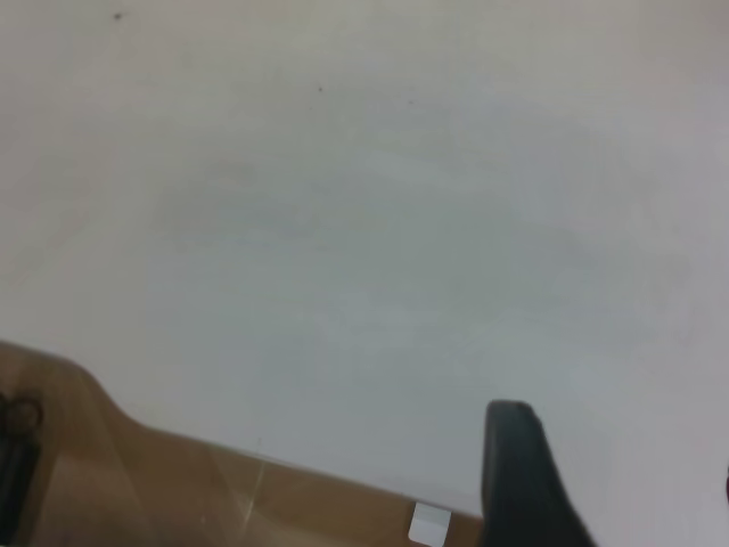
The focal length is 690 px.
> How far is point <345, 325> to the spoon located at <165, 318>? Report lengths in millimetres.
not in frame
> Can the camera see the small white tag right now? Yes or no?
yes
